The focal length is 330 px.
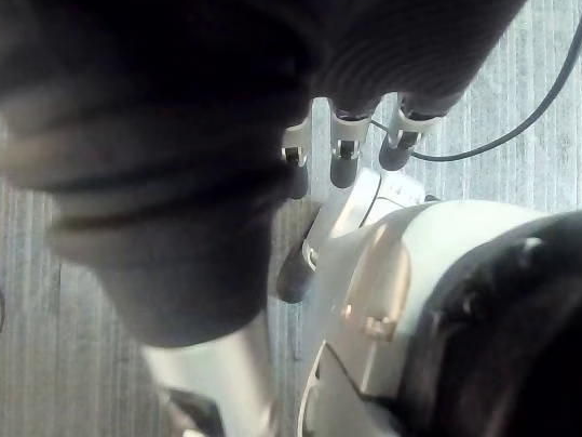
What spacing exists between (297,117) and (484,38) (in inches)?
2.05

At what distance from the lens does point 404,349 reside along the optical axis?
0.116 metres

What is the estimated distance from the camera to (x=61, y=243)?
5.8 cm

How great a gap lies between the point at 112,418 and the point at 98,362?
100 millimetres

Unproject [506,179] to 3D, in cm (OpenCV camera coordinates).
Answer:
(36.2, -6.5, 57.0)

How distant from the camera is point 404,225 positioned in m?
0.129

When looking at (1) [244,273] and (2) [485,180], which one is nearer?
(1) [244,273]

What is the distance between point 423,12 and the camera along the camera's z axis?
69mm

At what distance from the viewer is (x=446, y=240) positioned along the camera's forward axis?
0.125 m

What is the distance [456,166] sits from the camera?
576 millimetres

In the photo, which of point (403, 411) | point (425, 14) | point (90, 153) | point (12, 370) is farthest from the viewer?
point (12, 370)

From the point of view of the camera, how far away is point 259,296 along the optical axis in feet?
0.234

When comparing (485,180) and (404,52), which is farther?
(485,180)

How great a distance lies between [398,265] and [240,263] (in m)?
0.077

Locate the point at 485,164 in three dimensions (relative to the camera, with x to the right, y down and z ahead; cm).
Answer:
(32.8, -9.0, 57.4)

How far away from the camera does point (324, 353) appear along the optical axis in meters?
0.152

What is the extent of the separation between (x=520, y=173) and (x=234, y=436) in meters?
0.640

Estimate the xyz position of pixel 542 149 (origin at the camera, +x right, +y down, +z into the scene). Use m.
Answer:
(0.419, -0.114, 0.570)

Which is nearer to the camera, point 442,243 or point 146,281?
point 146,281

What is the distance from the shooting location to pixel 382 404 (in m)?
0.114

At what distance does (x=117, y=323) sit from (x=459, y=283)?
1.971 feet

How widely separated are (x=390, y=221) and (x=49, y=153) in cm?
12.3

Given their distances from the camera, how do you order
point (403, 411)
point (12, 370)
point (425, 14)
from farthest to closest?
1. point (12, 370)
2. point (403, 411)
3. point (425, 14)
